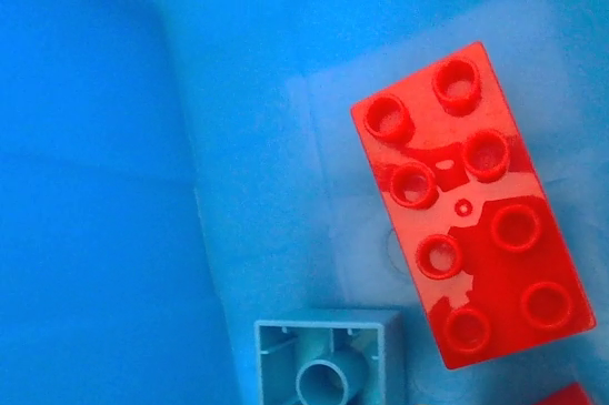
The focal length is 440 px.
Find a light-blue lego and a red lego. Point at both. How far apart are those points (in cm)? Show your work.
Light-blue lego: at (329, 361), depth ~ 10.6 cm
Red lego: at (492, 269), depth ~ 8.9 cm
Difference in the image plane ~ 4.2 cm
Depth difference = 10.6 - 8.9 = 1.7 cm
Straight-line distance = sqrt(difference in the image plane**2 + depth difference**2) = sqrt(4.2**2 + 1.7**2) = 4.5 cm
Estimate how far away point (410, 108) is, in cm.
9.5
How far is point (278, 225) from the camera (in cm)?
12.7
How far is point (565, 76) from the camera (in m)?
0.100
